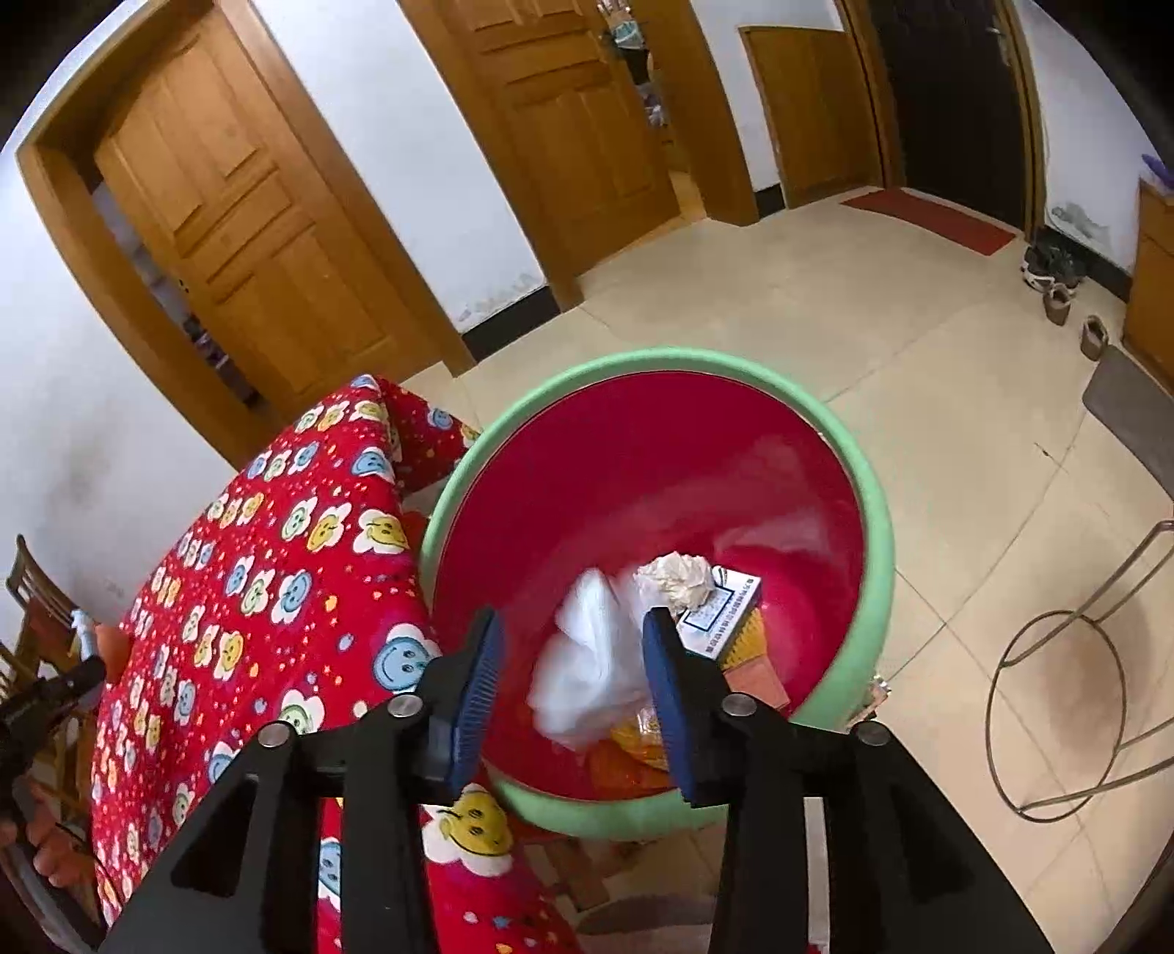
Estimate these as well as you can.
Would the green-rimmed red bin at (876, 506) have to move leftward in the picture to reach its centre?
Yes
Which side border of the image, left or right, has more space between it and the green-rimmed red bin at (876, 506)?
Left
